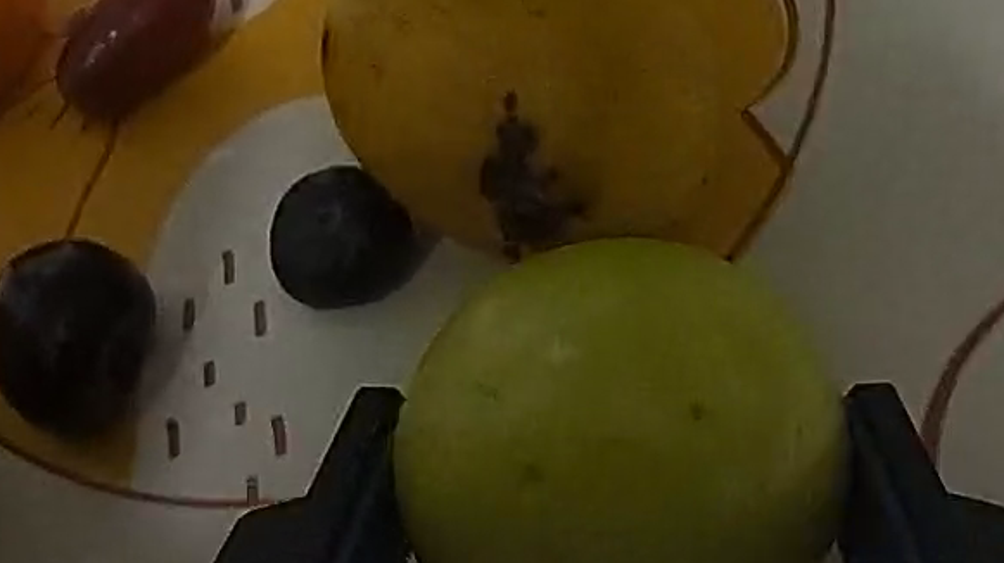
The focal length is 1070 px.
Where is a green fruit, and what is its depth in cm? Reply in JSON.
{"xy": [621, 442], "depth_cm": 9.1}
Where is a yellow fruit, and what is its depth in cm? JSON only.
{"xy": [515, 85], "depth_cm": 12.2}
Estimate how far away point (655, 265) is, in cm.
10.3
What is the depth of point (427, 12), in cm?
13.3
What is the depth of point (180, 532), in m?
0.14
